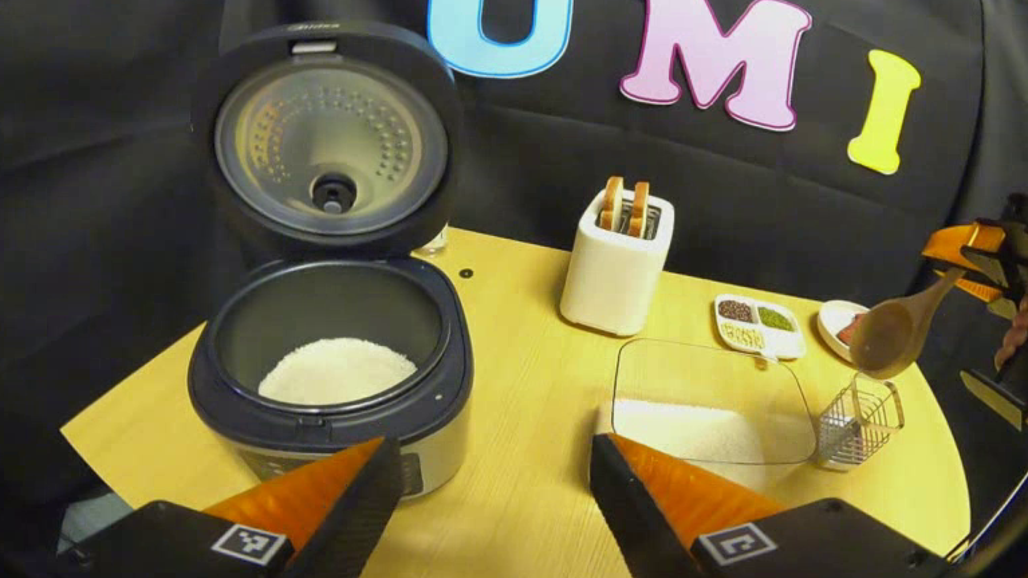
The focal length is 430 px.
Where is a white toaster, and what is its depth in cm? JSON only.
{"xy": [618, 259], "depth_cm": 51.4}
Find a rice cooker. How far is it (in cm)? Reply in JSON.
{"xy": [330, 386], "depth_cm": 36.5}
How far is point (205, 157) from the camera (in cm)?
29.9
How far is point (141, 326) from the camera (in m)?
0.714
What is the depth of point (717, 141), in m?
0.698
